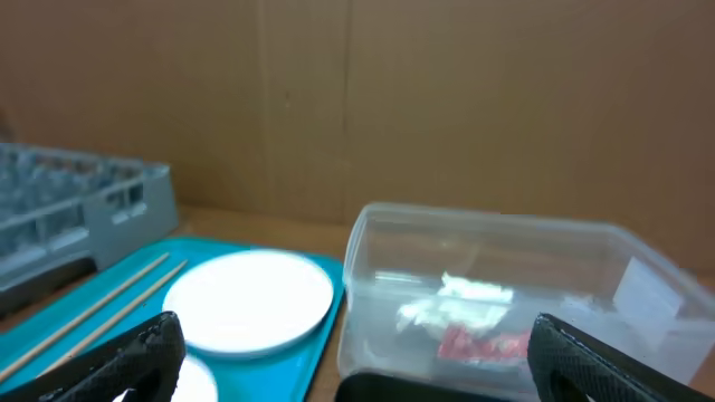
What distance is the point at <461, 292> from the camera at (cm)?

Roughly 40.5 cm.

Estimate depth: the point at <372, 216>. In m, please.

It's 0.457 m away.

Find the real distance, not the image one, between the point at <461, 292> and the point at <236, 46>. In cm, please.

Around 51.1 cm.

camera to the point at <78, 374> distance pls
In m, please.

The point at <78, 374> sits about 0.062 m away.

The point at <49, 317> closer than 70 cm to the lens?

Yes.

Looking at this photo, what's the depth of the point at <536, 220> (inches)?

I'd estimate 17.7 in.

